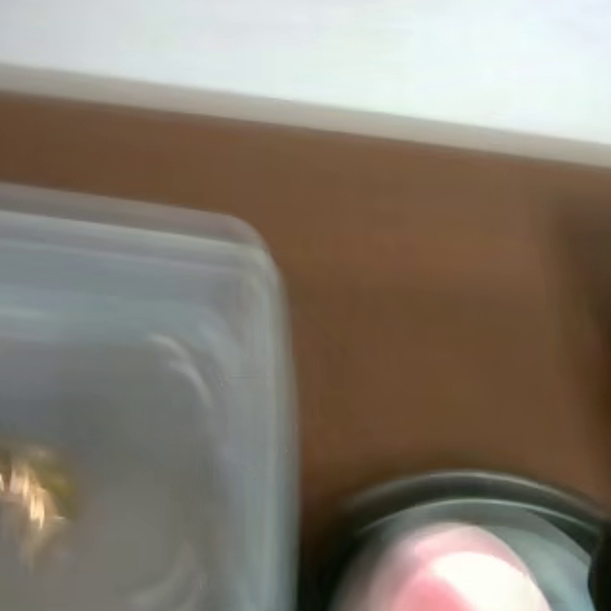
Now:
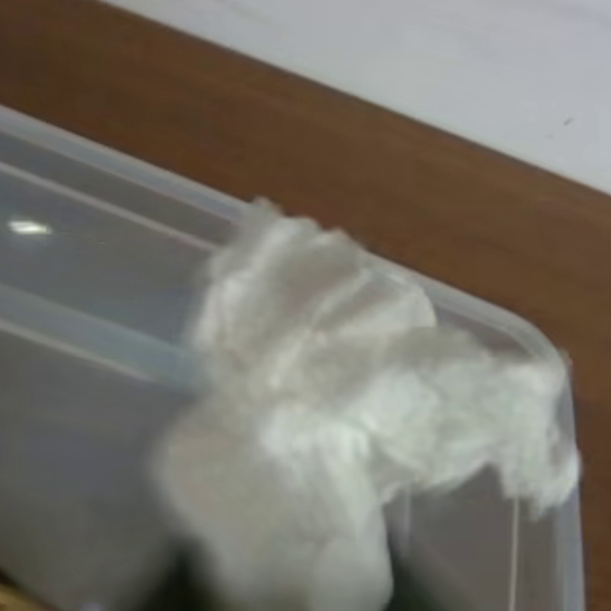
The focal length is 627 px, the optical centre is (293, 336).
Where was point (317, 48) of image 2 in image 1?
[127, 75]
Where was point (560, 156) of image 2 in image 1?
[328, 111]
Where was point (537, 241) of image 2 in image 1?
[321, 178]
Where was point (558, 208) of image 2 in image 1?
[335, 150]
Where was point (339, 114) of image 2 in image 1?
[156, 119]
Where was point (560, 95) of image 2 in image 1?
[309, 70]
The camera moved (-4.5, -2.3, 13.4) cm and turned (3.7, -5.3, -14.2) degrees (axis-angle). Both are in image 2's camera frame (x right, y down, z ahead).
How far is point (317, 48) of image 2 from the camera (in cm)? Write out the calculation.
Same point in image 1: (127, 75)
Lens distortion: small
Corrected for the turn = (127, 75) rotated by (-3.7, 5.3, 14.2) degrees = (251, 100)
Shift in x = 251 - 317 = -66 px
Pixels from centre = 251 - 293 = -42 px
Depth = (focal length · move right - pixels from centre · move ahead) / shift = (627 · (-4.5) - (-42) · 13.4) / (-66) = (-2821.5 - (-562.8)) / (-66) = -2258.7 / (-66) = 34.2 cm
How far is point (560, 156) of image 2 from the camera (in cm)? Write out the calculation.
Same point in image 1: (328, 111)
Lens distortion: small
Corrected for the turn = (328, 111) rotated by (-3.7, 5.3, 14.2) degrees = (434, 175)
Shift in x = 434 - 560 = -126 px
Pixels from centre = 434 - 293 = 141 px
Depth = (focal length · move right - pixels from centre · move ahead) / shift = (627 · (-4.5) - 141 · 13.4) / (-126) = (-2821.5 - 1889.4) / (-126) = -4710.9 / (-126) = 37.4 cm
